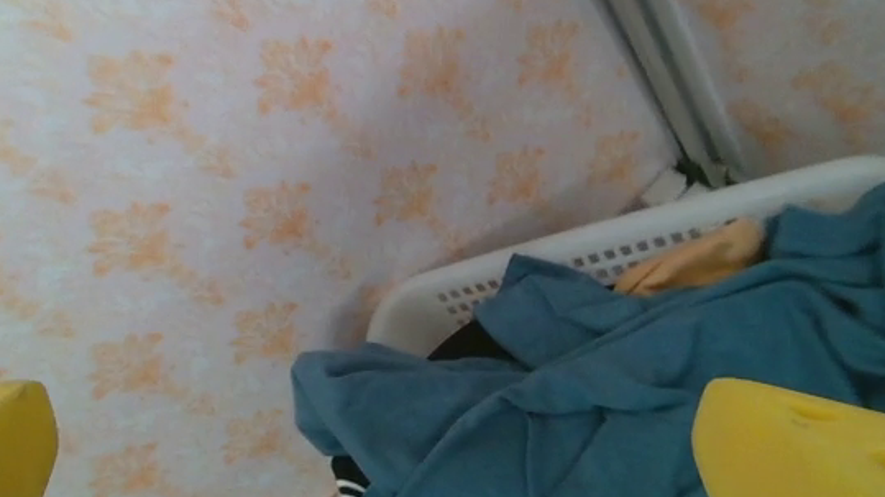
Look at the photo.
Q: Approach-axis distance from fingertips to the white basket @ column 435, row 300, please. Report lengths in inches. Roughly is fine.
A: 12 inches.
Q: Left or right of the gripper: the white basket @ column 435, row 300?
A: Right.
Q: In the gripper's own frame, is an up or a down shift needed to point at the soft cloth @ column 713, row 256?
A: Down.
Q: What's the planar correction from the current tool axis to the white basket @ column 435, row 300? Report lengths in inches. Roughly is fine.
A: Right by 2 inches and down by 9 inches.
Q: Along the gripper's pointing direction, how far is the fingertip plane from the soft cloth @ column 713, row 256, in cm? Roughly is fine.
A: 24 centimetres.
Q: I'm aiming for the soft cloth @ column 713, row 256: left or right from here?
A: Right.
